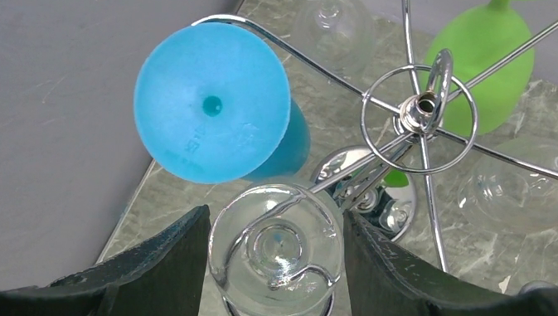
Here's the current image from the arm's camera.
How far do you reckon the point at (167, 310) is from the point at (385, 259)?
Options: 8.4 cm | 5.8 cm
Answer: 5.8 cm
please estimate depth for the point at (167, 310)
Options: 22.7 cm | 14.4 cm | 9.2 cm
Answer: 9.2 cm
Can you tell how far the point at (521, 169) is from the camera?
Options: 23.4 cm | 45.9 cm
Answer: 23.4 cm
which is deeper the point at (466, 72) or the point at (191, 92)
Options: the point at (466, 72) | the point at (191, 92)
Answer: the point at (466, 72)
Please compute the straight-line distance between the point at (191, 92) and the point at (271, 116).
Options: 15.0 cm | 4.1 cm | 2.1 cm | 7.8 cm
Answer: 4.1 cm
Can you tell if the point at (115, 132) is more than 71 cm away from the camera?
Options: Yes | No
Answer: No
Which has the larger depth value, the point at (385, 259) or the point at (271, 116)?
Options: the point at (271, 116) | the point at (385, 259)
Answer: the point at (271, 116)
How far is the point at (466, 72) located from the point at (521, 169)?
Options: 14.2 cm | 4.1 cm | 7.6 cm
Answer: 7.6 cm
